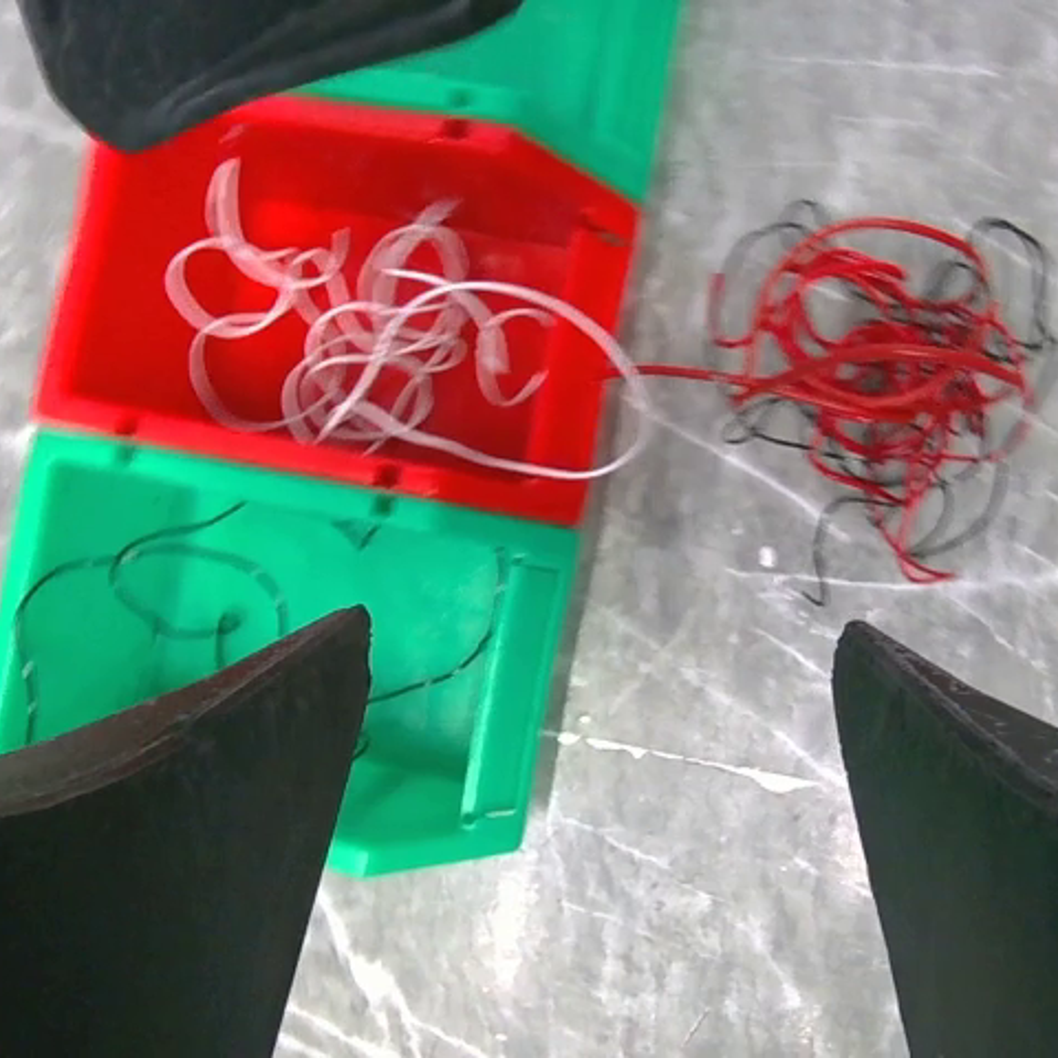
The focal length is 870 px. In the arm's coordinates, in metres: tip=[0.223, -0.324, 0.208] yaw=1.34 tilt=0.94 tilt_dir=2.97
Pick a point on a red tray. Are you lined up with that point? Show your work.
Red tray: pixel (325, 166)
Going straight down, the gripper lands at: (666, 608)
Offset right in the image ~ -0.120 m
Offset up in the image ~ 0.158 m
Image right, in the arm's axes = (cos(yaw), sin(yaw)) = (cos(1.34), sin(1.34)) = (0.229, 0.973)
Image up, in the arm's axes = (-sin(yaw), cos(yaw)) = (-0.973, 0.229)
Move = offset right * image right + offset up * image up = -0.120 * (0.229, 0.973) + 0.158 * (-0.973, 0.229) = (-0.181, -0.081) m
New position = tip + move = (0.223, -0.324) + (-0.181, -0.081) = (0.042, -0.405) m
Length of the move = sqrt((-0.181)**2 + (-0.081)**2) = 0.198 m
Lined up (within 0.02 m)? 0.198 >= 0.02, so no
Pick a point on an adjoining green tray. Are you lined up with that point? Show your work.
Adjoining green tray: pixel (159, 567)
Going straight down, the gripper lands at: (666, 608)
Offset right in the image ~ -0.197 m
Offset up in the image ~ 0.014 m
Image right, in the arm's axes = (cos(yaw), sin(yaw)) = (cos(1.34), sin(1.34)) = (0.229, 0.973)
Image up, in the arm's axes = (-sin(yaw), cos(yaw)) = (-0.973, 0.229)
Move = offset right * image right + offset up * image up = -0.197 * (0.229, 0.973) + 0.014 * (-0.973, 0.229) = (-0.059, -0.188) m
New position = tip + move = (0.223, -0.324) + (-0.059, -0.188) = (0.164, -0.512) m
Length of the move = sqrt((-0.059)**2 + (-0.188)**2) = 0.197 m
Lined up (within 0.02 m)? 0.197 >= 0.02, so no
